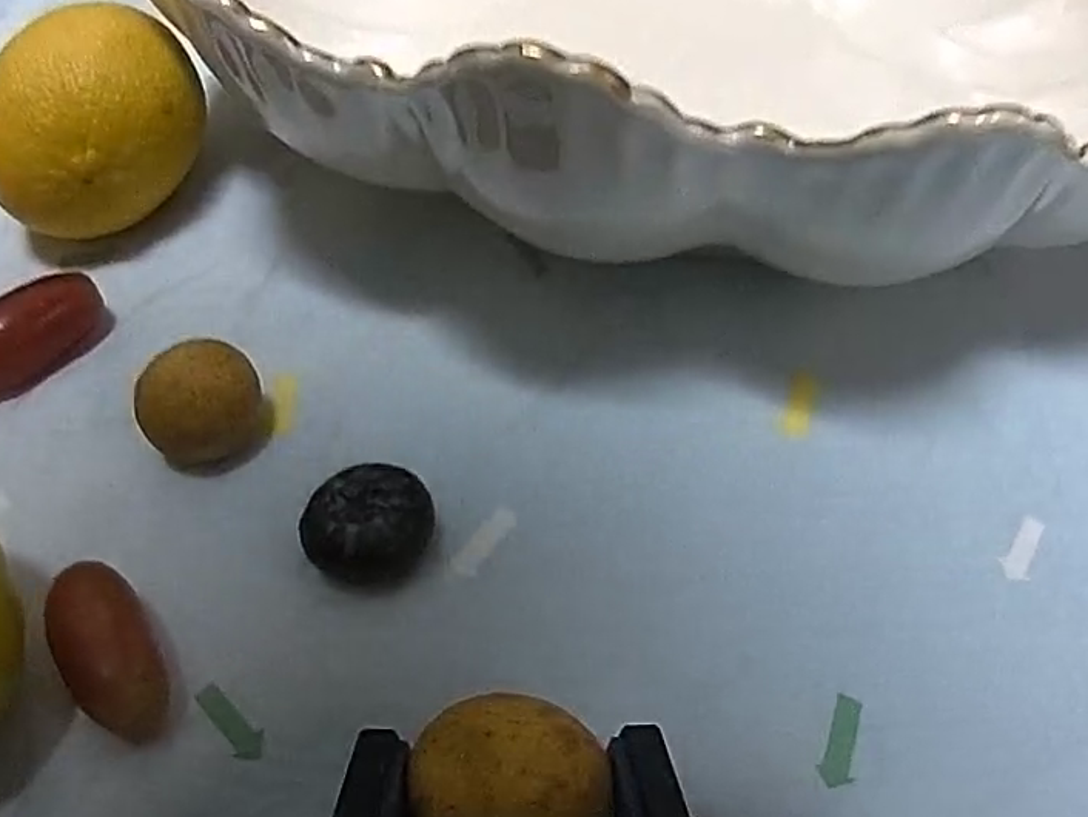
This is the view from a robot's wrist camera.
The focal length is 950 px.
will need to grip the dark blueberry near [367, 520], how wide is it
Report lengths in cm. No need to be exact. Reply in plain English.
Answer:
For the dark blueberry near [367, 520], the width is 2 centimetres.
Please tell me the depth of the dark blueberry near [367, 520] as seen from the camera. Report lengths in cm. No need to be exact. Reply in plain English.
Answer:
The z-distance from the camera to the dark blueberry near [367, 520] is 15 centimetres.
